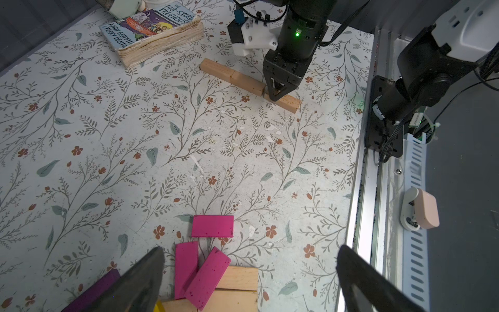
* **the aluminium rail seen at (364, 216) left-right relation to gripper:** right
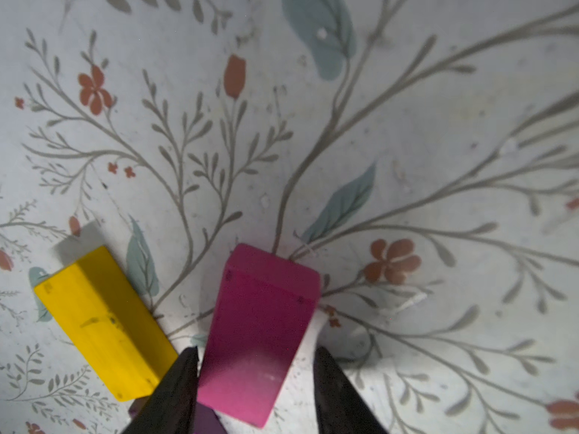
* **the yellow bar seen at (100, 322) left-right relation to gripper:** left
